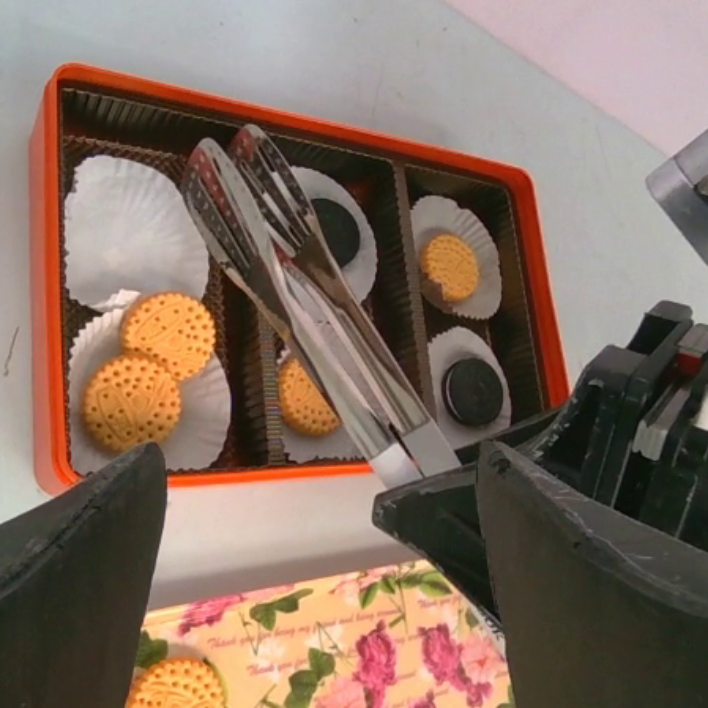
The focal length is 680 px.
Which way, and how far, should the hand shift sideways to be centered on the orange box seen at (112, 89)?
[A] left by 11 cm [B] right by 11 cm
[A] left by 11 cm
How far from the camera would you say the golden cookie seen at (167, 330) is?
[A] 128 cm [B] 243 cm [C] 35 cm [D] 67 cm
[C] 35 cm
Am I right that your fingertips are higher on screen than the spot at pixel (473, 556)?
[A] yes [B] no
[A] yes
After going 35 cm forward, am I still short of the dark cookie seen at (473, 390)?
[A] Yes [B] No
[B] No
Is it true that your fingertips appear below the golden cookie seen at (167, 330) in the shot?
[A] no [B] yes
[B] yes
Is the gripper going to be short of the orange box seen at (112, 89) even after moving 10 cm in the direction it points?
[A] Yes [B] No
[A] Yes
